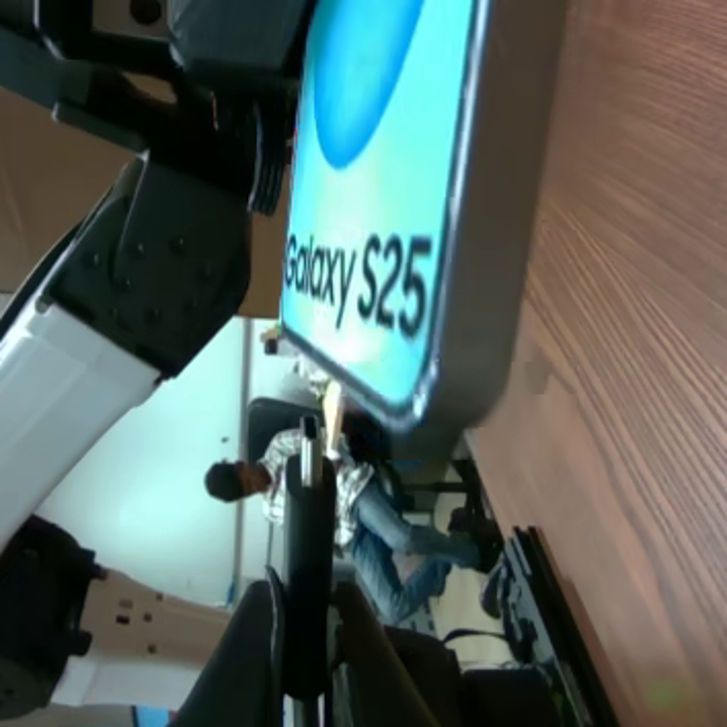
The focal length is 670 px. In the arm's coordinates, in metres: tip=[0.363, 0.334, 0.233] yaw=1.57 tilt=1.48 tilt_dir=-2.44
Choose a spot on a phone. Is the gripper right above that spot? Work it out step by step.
Phone: at (430, 70)
Where the gripper would land: right of the picture
Error right in the picture ≈ 0.060 m, after correcting for the viewing angle (in raw pixels, the point is left of the landing spot)
Error up in the picture ≈ 0.040 m
Picture right, in the arm's axes = (cos(yaw), sin(yaw)) = (cos(1.57), sin(1.57)) = (0.001, 1.000)
Picture up, in the arm's axes = (-sin(yaw), cos(yaw)) = (-1.000, 0.001)
Move = error right * picture right + error up * picture up = 0.060 * (0.001, 1.000) + 0.040 * (-1.000, 0.001) = (-0.040, 0.060) m
New position = tip + move = (0.363, 0.334) + (-0.040, 0.060) = (0.323, 0.394) m
Distance to move = sqrt((-0.040)^2 + 0.060^2) = 0.072 m
Lined up (within 0.02 m)? 0.072 >= 0.02, so no
